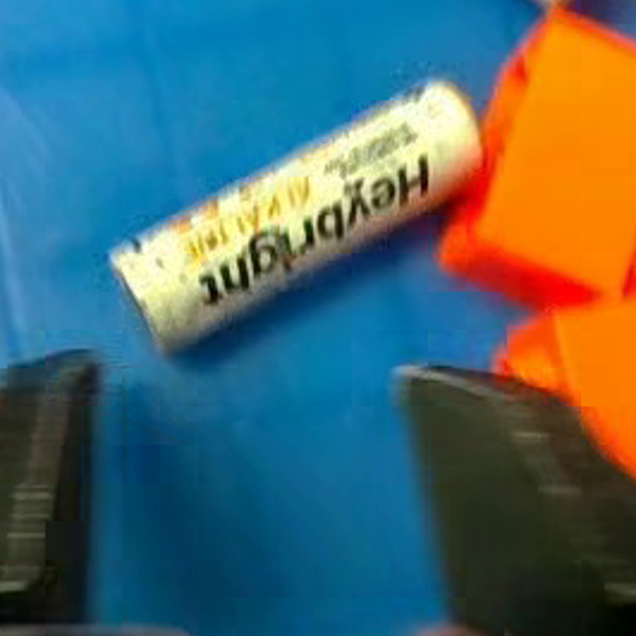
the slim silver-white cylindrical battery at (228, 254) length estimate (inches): 1.8
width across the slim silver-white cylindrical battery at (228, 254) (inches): 0.5
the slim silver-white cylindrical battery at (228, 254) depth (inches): 4.3
